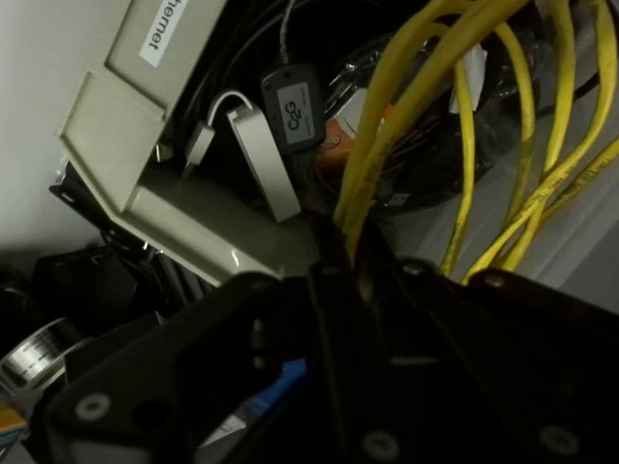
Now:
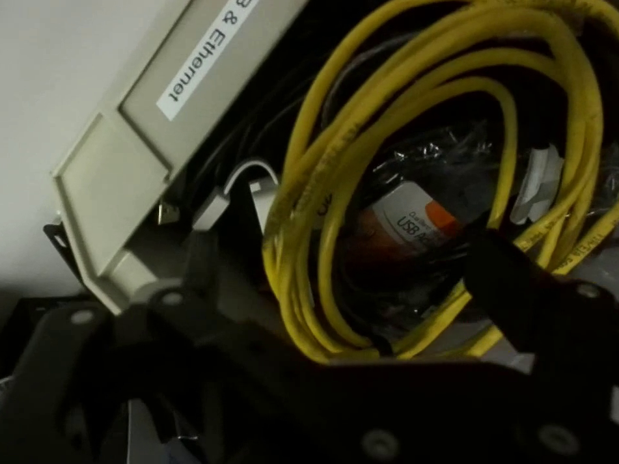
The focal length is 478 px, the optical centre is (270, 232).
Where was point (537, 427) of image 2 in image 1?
on the gripper
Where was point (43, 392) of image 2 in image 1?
on the gripper
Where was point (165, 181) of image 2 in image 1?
[162, 121]
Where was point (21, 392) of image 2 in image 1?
on the gripper
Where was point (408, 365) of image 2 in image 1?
on the gripper
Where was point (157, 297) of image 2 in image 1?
on the gripper
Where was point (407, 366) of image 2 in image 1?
on the gripper
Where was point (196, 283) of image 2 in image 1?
on the gripper
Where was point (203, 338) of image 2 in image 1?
on the gripper
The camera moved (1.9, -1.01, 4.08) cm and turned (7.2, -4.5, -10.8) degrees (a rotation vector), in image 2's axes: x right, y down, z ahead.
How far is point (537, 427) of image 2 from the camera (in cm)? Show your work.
Same point in image 1: it moves with the camera, so can't triangulate
Depth by eye ≈ 7.0 cm
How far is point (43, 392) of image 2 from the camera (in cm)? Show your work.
Same point in image 1: it moves with the camera, so can't triangulate
Depth by eye ≈ 8.3 cm
